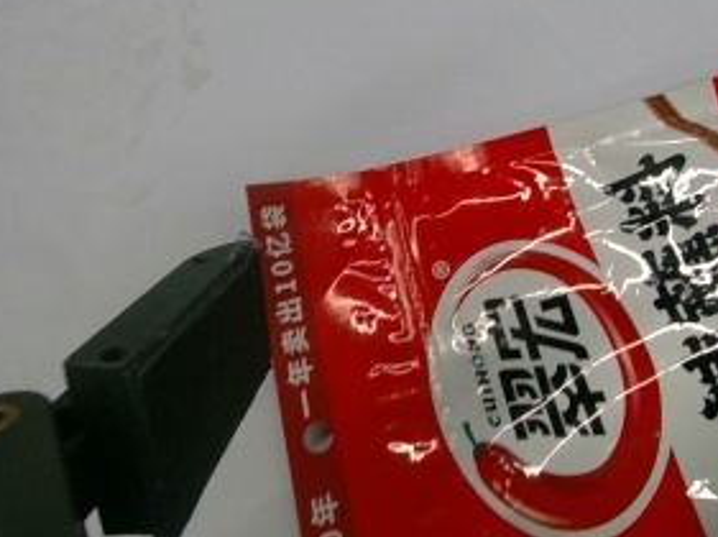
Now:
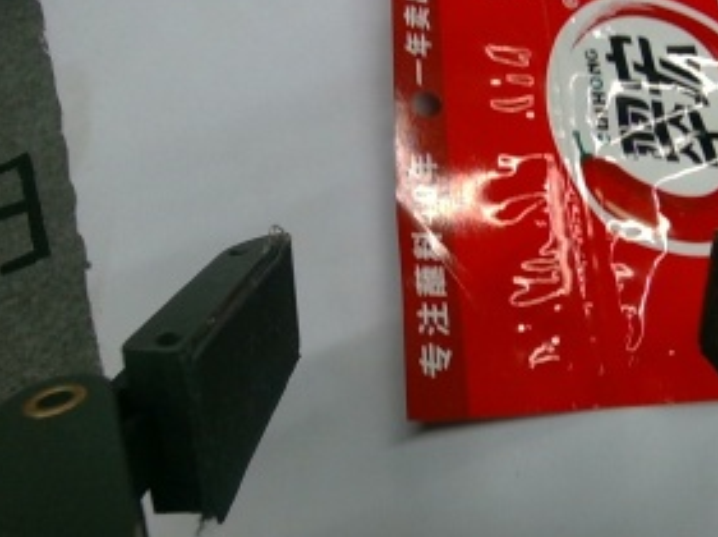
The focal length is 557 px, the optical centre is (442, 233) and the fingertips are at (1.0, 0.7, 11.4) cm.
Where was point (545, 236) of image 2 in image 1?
out of view
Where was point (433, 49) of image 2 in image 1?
[315, 372]
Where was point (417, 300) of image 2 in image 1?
out of view
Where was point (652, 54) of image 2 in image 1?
[527, 315]
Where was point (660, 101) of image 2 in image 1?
[542, 365]
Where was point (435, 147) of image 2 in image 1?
[333, 483]
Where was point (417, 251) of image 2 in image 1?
out of view
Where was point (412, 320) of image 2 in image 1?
out of view
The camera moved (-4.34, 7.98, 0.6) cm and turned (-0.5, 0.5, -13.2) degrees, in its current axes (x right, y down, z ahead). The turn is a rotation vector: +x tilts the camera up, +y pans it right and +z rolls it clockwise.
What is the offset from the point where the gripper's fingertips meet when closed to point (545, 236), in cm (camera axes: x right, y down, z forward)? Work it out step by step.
In image 1: out of view, so can't triangulate
Depth by eye ≈ 13.8 cm
Right of the camera = (x - centre x) · depth / focal length = (545 - 442) · 13.8 / 557 = 2.6 cm
Down from the camera = (y - centre y) · depth / focal length = (236 - 233) · 13.8 / 557 = 0.1 cm
Offset = (right, down, depth) - fingertips = (2.6, 0.1, 13.8) - (1.0, 0.7, 11.4) = (1.6, -0.6, 2.4) cm
Would the fingertips close on that exact spot? no
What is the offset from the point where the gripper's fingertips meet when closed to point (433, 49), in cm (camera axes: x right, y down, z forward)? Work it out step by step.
In image 1: (315, 372)
Lens distortion: small
With the camera's turn undone = (315, 372) rotated by (0.5, -0.5, 13.2) degrees = (282, 334)
Disparity in y = 334 - 49 = 285 px
Pixels from centre = 334 - 233 = 101 px
Depth = (focal length · move down - pixels from centre · move ahead) / disparity = (557 · 7.98 - 101 · 0.6) / 285 = (4444.86 - 60.6) / 285 = 4384.26 / 285 = 15.4 cm
Right of the camera = (x - centre x) · depth / focal length = (433 - 442) · 15.4 / 557 = -0.2 cm
Down from the camera = (y - centre y) · depth / focal length = (49 - 233) · 15.4 / 557 = -5.1 cm
Offset = (right, down, depth) - fingertips = (-0.2, -5.1, 15.4) - (1.0, 0.7, 11.4) = (-1.2, -5.8, 4.0) cm
Would the fingertips close on that exact spot? no
